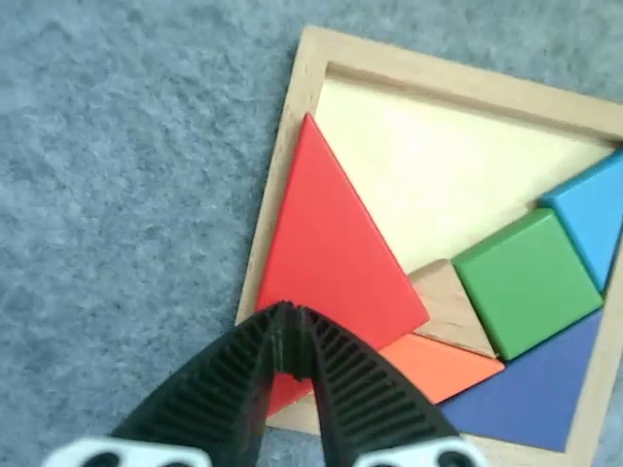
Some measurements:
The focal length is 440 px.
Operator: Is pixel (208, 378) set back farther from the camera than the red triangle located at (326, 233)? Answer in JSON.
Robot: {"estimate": false}
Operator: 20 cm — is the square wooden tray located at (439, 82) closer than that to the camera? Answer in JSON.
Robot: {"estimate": true}
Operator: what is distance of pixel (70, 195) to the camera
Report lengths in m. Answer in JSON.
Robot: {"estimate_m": 0.142}
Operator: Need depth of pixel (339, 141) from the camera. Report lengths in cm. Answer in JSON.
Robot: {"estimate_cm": 14.2}
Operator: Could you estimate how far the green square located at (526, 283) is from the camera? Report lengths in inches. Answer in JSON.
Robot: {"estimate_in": 5.5}
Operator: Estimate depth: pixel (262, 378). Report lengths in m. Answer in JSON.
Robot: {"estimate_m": 0.102}
